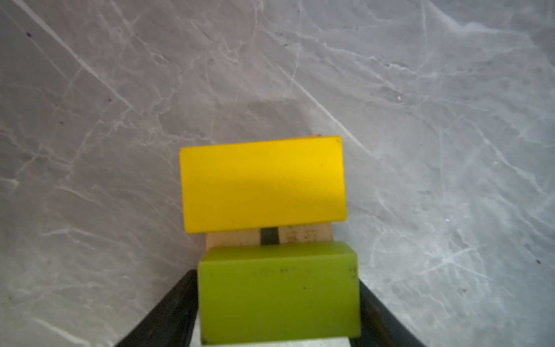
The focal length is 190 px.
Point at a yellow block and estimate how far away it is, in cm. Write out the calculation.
Position in the image: (262, 183)
Edge pixels: (181, 191), (344, 178)
Span in the image = √((344 − 181)² + (191 − 178)²) = 164 px
Real span ≈ 6.1 cm
Depth = focal length × real span / span in the image = 190 × 6.1 / 164 = 7.1 cm
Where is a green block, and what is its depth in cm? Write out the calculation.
Position in the image: (279, 303)
Edge pixels: (198, 297), (359, 288)
Span in the image = √((359 − 198)² + (297 − 288)²) = 161 px
Real span ≈ 5.9 cm
Depth = focal length × real span / span in the image = 190 × 5.9 / 161 = 7.0 cm
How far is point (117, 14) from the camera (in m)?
0.100
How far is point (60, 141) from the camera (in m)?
0.101
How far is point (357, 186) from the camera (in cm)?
10.2
